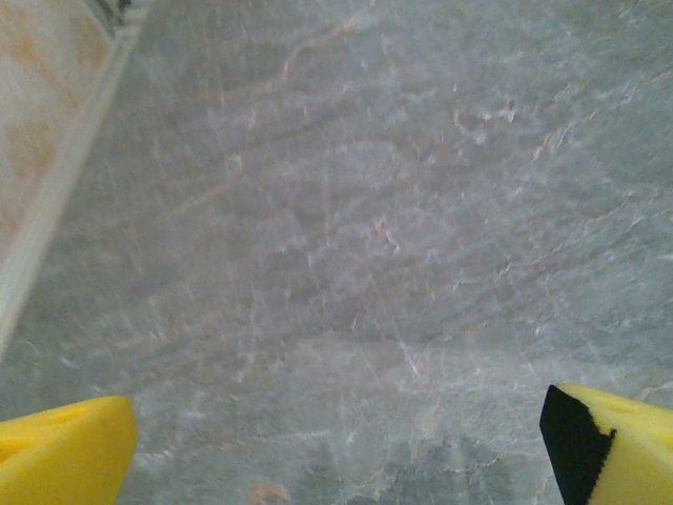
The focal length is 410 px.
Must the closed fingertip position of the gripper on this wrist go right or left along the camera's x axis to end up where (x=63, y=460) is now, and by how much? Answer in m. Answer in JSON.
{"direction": "left", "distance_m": 0.049}

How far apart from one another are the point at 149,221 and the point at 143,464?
14.3 centimetres

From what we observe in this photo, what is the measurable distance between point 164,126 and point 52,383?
186 millimetres

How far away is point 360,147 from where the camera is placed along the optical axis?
0.858ft

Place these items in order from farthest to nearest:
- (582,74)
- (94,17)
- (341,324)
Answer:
(94,17), (582,74), (341,324)

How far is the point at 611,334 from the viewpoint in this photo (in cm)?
18.6

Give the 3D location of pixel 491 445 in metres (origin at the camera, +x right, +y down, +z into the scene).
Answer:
(0.068, 0.082, 0.175)

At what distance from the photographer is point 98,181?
0.292m

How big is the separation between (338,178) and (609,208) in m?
0.148

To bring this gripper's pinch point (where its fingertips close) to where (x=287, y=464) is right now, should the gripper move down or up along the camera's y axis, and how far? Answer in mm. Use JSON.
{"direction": "down", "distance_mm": 61}

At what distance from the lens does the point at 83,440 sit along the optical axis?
7.8 centimetres

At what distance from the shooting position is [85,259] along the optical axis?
10.33 inches

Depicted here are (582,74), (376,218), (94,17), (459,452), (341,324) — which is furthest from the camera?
(94,17)

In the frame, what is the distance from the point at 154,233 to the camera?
26.1cm

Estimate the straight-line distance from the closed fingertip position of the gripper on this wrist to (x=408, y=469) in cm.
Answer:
10.6

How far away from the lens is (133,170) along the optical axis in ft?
0.954

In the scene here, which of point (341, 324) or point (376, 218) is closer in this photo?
point (341, 324)

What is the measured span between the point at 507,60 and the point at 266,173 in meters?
0.176

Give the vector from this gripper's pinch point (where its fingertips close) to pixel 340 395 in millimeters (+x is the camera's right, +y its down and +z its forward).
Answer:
(3, 32, 102)

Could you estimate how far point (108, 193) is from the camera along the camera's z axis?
28.5cm

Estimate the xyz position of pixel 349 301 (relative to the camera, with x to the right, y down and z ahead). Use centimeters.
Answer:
(0.9, 2.5, 21.6)

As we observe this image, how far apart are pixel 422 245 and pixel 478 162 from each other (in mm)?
64

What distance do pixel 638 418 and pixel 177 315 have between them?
0.212 meters

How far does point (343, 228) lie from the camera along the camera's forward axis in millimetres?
237

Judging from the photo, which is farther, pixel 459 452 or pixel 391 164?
pixel 391 164

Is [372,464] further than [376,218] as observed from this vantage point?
No

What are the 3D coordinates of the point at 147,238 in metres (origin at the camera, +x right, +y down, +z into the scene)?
(-0.116, -0.010, 0.260)
